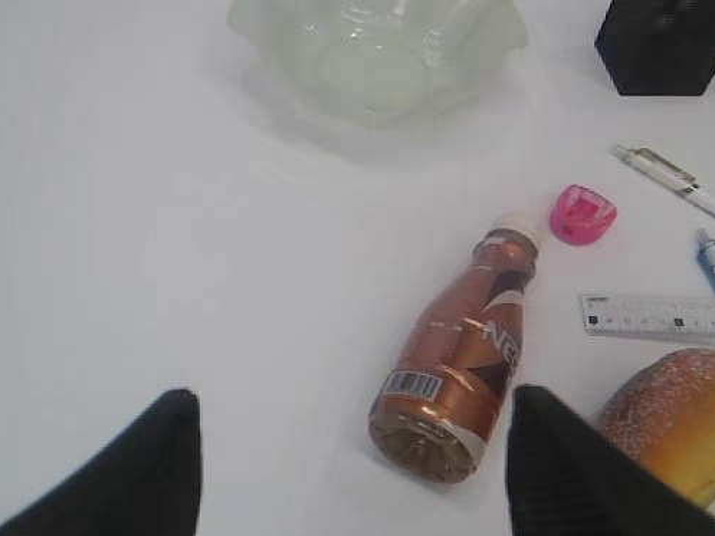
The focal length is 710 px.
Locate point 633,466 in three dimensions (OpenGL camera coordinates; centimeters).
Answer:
(3.6, -2.6, -9.4)

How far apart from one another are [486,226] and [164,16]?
326 mm

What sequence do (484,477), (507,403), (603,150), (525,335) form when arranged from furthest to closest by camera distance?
(603,150), (525,335), (507,403), (484,477)

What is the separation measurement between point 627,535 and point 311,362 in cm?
32.8

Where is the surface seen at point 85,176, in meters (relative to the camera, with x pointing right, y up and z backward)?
(-0.182, 0.062, -0.471)

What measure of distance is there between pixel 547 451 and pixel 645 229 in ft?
1.385

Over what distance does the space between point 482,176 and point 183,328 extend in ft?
0.771

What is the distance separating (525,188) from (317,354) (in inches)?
7.87

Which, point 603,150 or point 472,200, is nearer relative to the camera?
point 472,200

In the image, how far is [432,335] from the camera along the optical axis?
1.167 ft

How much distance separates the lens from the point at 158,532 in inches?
3.84

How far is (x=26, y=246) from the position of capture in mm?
431

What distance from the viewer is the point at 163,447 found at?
0.098 metres

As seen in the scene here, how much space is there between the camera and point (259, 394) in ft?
1.264

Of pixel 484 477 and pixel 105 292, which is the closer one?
pixel 484 477

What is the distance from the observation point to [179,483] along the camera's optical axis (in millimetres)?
106

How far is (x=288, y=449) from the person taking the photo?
36.8 centimetres

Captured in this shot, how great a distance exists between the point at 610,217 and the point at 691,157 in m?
0.116

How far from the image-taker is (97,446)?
1.183 ft

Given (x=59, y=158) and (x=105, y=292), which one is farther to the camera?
(x=59, y=158)

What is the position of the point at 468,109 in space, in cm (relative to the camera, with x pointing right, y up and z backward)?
(8.5, 12.2, -54.5)

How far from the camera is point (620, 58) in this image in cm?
56.7

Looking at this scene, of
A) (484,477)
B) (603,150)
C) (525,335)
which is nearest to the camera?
(484,477)
